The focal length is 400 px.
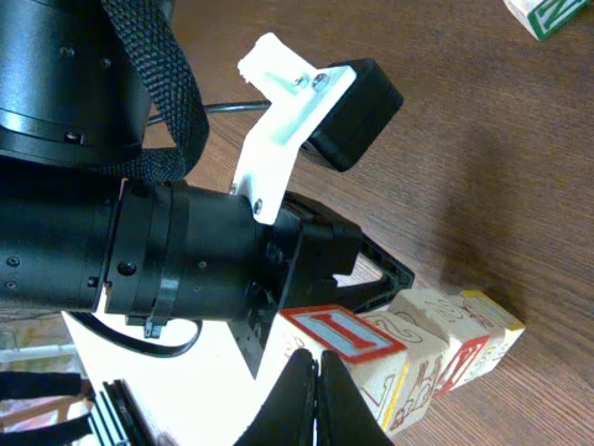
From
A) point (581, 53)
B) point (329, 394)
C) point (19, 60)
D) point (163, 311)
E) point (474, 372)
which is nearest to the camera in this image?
point (329, 394)

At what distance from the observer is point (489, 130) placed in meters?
0.228

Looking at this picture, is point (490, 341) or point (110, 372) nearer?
point (490, 341)

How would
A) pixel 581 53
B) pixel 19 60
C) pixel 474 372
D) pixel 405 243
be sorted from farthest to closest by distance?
1. pixel 405 243
2. pixel 581 53
3. pixel 474 372
4. pixel 19 60

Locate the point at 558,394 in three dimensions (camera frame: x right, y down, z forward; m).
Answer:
(0.128, 0.084, 0.189)

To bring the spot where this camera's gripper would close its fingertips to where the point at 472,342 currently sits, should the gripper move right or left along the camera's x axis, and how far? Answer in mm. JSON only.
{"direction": "right", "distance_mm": 64}

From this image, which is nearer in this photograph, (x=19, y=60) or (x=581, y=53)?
(x=19, y=60)

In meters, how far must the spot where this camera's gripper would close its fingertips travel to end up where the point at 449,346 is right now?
0.068

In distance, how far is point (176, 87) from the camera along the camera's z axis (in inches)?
4.89

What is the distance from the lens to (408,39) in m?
0.275

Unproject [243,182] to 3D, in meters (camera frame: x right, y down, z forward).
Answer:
(-0.024, -0.018, 0.184)

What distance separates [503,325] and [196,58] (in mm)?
429

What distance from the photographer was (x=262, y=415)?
0.063 m

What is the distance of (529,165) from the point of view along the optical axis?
211mm

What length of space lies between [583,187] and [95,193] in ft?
0.717

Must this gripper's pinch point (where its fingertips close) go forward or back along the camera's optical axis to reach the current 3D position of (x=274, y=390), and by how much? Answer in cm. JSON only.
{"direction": "back", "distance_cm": 2.3}

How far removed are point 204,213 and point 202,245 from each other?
1.3cm

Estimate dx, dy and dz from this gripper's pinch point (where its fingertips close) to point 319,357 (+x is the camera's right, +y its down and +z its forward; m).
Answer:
(0.002, -0.002, 0.002)

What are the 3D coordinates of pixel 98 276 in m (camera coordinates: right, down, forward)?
(-0.069, 0.019, 0.142)

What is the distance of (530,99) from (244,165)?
0.529 ft

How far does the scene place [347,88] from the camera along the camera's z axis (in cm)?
15.6

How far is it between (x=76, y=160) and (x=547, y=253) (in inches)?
8.39

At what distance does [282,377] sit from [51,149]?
96mm

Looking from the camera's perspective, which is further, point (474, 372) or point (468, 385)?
point (468, 385)

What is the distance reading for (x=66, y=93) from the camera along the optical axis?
0.114 m

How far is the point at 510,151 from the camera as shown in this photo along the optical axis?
0.719 feet

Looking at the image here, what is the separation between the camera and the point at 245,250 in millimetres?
161
